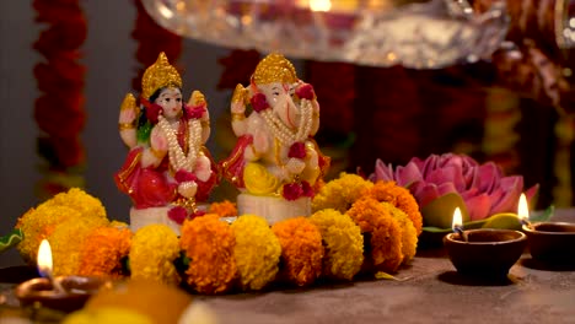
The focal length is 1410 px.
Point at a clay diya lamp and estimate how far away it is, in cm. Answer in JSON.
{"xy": [57, 286], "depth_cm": 90.1}
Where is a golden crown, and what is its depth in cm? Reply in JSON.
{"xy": [160, 76], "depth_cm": 111.8}
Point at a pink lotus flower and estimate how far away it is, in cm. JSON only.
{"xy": [460, 182], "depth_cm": 124.9}
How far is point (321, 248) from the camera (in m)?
1.084
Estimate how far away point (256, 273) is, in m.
1.060
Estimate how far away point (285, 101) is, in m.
1.136
